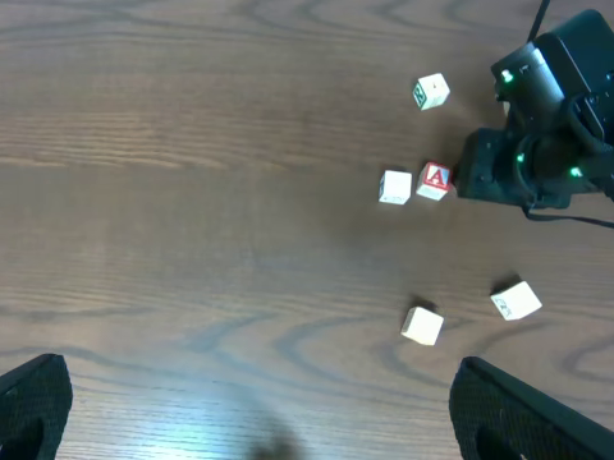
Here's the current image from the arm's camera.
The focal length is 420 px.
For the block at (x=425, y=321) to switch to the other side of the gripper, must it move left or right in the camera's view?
left
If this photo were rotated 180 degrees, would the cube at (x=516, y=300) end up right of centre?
no
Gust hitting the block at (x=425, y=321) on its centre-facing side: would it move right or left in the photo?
right
